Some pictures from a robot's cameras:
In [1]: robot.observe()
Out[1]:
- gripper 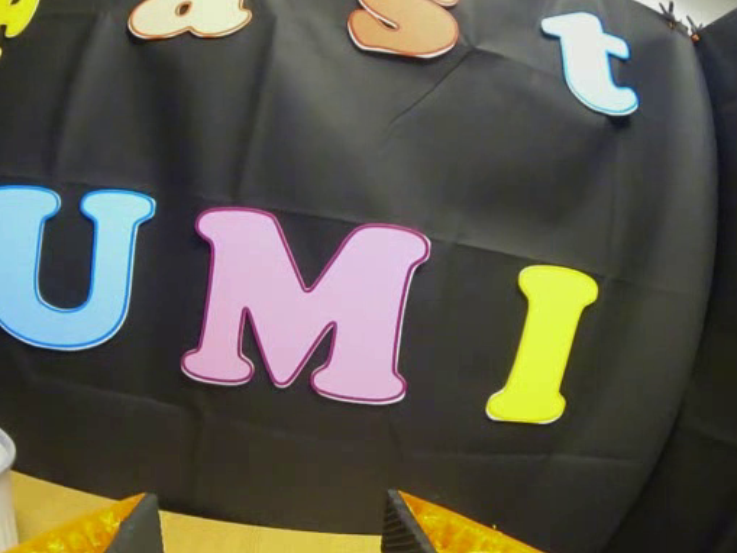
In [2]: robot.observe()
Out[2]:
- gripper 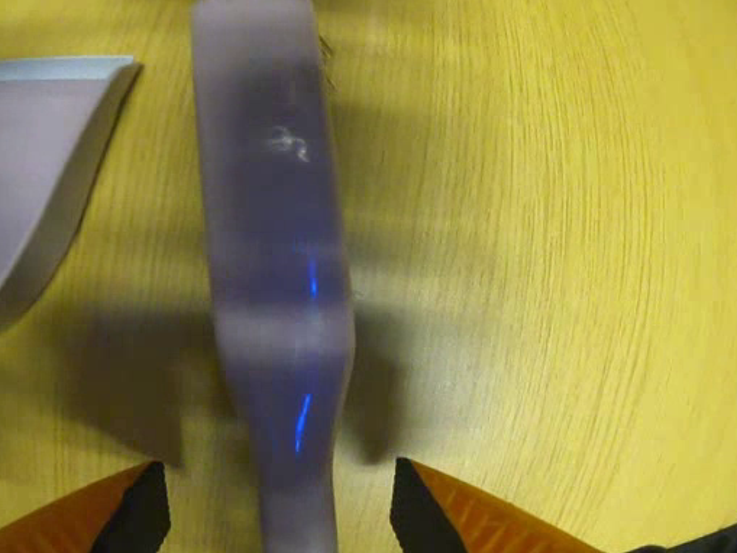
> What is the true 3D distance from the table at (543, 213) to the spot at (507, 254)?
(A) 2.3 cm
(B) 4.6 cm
(A) 2.3 cm
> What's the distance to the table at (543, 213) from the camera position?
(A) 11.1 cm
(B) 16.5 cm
(B) 16.5 cm
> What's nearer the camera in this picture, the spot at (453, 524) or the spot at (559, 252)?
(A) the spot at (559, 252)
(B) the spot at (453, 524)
(B) the spot at (453, 524)
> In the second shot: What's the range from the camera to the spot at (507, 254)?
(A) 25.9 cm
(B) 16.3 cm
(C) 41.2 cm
(B) 16.3 cm
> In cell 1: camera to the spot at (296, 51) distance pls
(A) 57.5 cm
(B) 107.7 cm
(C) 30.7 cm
(A) 57.5 cm
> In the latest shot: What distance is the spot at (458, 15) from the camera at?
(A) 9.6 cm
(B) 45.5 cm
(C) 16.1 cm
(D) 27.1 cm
(C) 16.1 cm
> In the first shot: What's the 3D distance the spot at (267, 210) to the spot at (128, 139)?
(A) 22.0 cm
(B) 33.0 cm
(A) 22.0 cm
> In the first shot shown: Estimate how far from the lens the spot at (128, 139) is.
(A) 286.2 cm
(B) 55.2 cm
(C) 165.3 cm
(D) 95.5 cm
(B) 55.2 cm
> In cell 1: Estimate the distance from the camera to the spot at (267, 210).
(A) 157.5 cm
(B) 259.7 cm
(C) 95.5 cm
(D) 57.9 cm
(D) 57.9 cm
